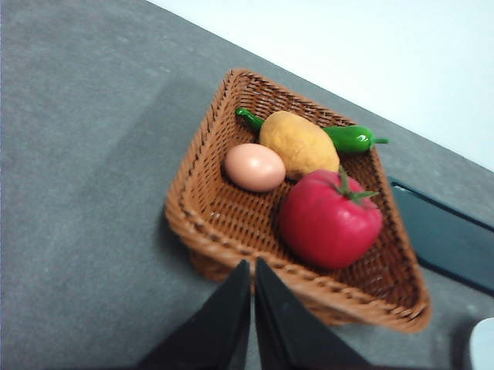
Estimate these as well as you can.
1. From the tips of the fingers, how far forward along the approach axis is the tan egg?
approx. 19cm
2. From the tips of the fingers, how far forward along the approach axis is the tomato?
approx. 13cm
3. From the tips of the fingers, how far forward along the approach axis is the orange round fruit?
approx. 23cm
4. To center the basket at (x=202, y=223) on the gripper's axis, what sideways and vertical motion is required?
3cm to the left, then 2cm down
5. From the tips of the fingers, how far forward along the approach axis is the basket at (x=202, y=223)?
approx. 8cm
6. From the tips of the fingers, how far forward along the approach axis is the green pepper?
approx. 29cm
